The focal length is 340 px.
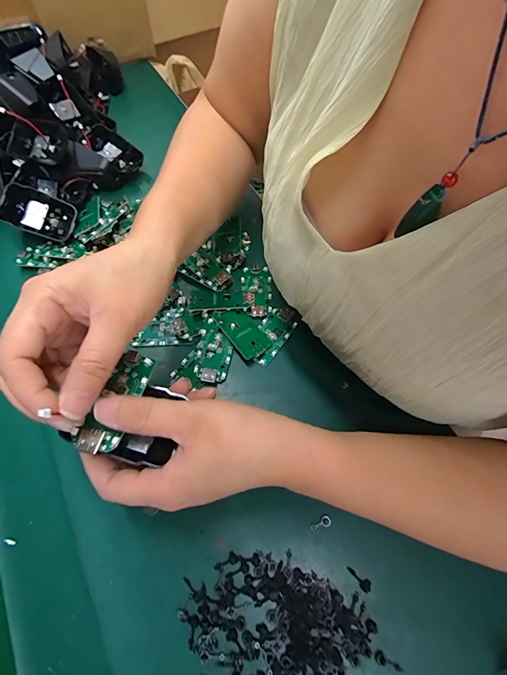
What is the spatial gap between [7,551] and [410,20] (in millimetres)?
378

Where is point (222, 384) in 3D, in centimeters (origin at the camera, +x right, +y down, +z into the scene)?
(-2.8, 4.2, 30.5)

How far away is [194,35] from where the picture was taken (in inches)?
65.26

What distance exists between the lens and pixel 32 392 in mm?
168

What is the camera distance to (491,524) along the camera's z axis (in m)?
0.19

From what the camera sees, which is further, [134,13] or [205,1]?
[205,1]

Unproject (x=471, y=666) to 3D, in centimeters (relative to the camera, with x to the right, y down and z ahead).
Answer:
(13.7, 20.7, 21.4)

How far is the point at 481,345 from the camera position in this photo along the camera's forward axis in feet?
0.51

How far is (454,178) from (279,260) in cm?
10.5

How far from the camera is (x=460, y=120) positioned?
13.1 cm

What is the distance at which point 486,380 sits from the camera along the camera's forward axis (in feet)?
0.56

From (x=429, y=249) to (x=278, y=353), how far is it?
7.26 inches

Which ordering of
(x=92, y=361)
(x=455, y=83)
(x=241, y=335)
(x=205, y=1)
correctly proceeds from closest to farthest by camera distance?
(x=455, y=83)
(x=92, y=361)
(x=241, y=335)
(x=205, y=1)

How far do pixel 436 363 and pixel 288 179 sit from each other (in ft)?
0.42

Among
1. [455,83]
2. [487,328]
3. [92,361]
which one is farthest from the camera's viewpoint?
[92,361]

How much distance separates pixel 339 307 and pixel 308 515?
6.35 inches

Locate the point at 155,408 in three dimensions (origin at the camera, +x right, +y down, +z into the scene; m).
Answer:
(-0.052, 0.038, 0.180)

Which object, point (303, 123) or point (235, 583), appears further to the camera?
point (235, 583)

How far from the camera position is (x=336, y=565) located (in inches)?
9.52

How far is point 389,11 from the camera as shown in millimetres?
132

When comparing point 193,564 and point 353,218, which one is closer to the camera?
point 353,218

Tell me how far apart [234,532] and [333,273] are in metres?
0.20

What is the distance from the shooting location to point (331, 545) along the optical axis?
0.812 feet
